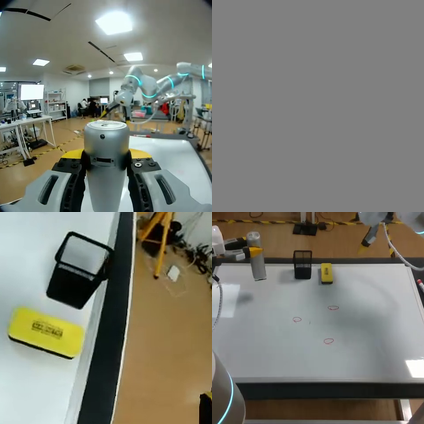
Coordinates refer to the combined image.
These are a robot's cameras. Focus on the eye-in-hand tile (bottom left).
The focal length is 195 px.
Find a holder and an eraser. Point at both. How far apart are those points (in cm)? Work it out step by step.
Holder: pixel (78, 270), depth ≈ 26.1 cm
Eraser: pixel (46, 332), depth ≈ 27.6 cm
Offset in the image plane ≈ 9.8 cm
Depth offset = 27.6 − 26.1 = 1.5 cm
Distance = √(offset in the image plane² + depth offset²) = √(9.8² + 1.5²) = 9.9 cm
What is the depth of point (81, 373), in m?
0.293
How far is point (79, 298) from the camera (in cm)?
32.6
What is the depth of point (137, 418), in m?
1.084
